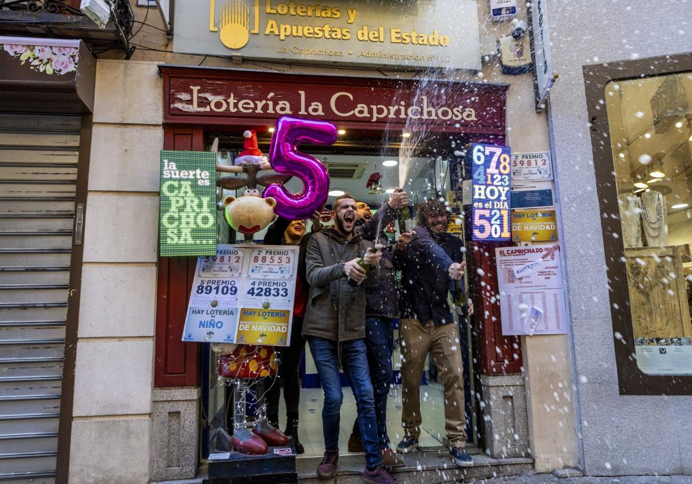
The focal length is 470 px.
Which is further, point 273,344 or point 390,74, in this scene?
point 390,74

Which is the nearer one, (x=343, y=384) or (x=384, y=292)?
(x=384, y=292)

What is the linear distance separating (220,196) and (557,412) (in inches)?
157

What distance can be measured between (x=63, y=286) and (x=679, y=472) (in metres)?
6.12

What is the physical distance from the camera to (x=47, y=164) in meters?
4.59

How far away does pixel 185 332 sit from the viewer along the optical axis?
14.0ft

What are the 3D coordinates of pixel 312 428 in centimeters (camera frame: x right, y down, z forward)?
(-38, 215, 545)

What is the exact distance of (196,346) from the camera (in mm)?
4477

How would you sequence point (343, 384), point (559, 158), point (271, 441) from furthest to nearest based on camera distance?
point (343, 384) > point (559, 158) > point (271, 441)

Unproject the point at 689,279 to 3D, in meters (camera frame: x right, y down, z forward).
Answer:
(3.75, 0.41, 5.16)

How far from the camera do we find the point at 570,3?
5266 millimetres

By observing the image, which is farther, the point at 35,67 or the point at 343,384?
the point at 343,384

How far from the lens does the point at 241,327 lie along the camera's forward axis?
425 centimetres

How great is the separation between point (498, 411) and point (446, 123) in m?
3.05

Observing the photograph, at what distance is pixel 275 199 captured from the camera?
169 inches

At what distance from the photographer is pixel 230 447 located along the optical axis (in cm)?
396

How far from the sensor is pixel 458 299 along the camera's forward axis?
4727mm

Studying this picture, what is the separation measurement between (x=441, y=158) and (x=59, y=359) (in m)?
4.46

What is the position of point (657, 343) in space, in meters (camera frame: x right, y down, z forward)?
(3.26, 1.06, 4.95)

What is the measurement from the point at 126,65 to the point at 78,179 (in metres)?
1.23

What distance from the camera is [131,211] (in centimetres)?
455

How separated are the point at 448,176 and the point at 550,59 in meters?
1.58

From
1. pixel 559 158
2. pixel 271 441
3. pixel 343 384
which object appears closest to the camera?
pixel 271 441
